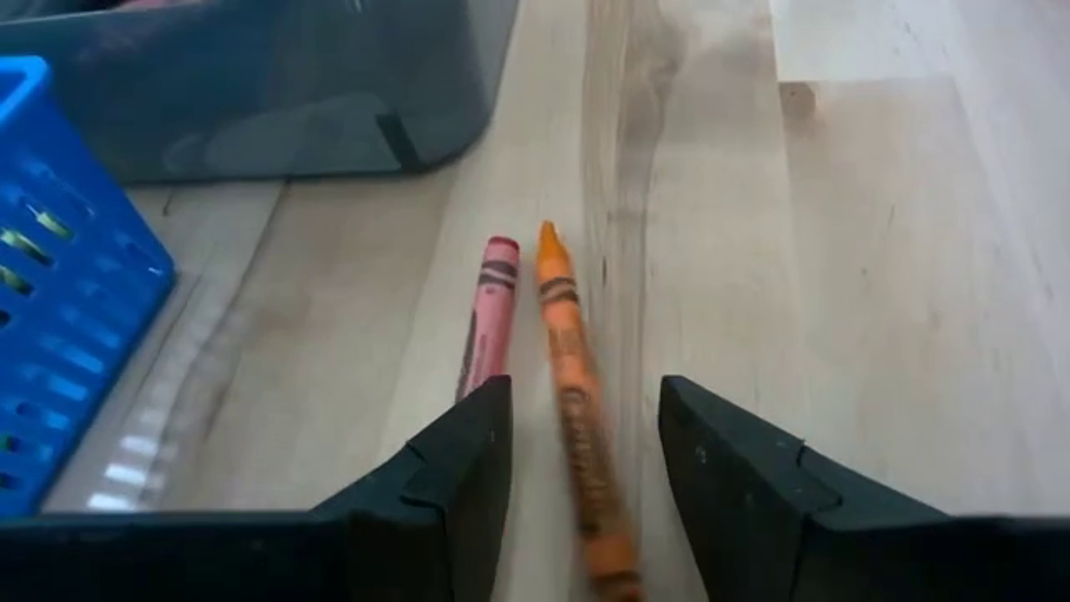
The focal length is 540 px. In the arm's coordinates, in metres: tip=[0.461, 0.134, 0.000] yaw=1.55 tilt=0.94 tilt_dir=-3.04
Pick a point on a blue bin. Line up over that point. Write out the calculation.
Blue bin: pixel (61, 286)
Spot straight below the gripper: (589, 400)
Error right in the picture ≈ -0.112 m
Error up in the picture ≈ 0.024 m
Picture right, in the arm's axes = (cos(yaw), sin(yaw)) = (cos(1.55), sin(1.55)) = (0.021, 1.000)
Picture up, in the arm's axes = (-sin(yaw), cos(yaw)) = (-1.000, 0.021)
Move = error right * picture right + error up * picture up = -0.112 * (0.021, 1.000) + 0.024 * (-1.000, 0.021) = (-0.026, -0.111) m
Goal = tip + move = (0.461, 0.134) + (-0.026, -0.111) = (0.435, 0.023) m
Distance to move = sqrt((-0.026)^2 + (-0.111)^2) = 0.114 m
Lined up to begin with (within 0.02 m)? 0.114 >= 0.02, so no
